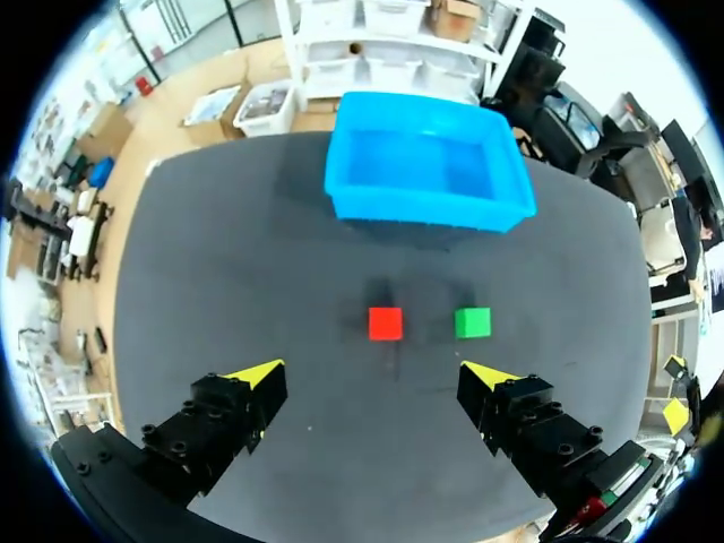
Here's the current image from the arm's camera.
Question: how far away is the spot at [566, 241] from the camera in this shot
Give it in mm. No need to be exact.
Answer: The depth is 288 mm.

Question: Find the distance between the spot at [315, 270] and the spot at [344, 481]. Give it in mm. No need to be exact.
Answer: Looks like 262 mm.

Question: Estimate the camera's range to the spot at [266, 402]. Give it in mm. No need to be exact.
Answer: I'd say 82 mm.

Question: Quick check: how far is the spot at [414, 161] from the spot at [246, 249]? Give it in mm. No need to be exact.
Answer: Best guess: 248 mm.

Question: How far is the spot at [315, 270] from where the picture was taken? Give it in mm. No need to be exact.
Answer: Maybe 260 mm.

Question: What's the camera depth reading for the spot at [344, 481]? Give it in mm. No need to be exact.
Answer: That's 210 mm.

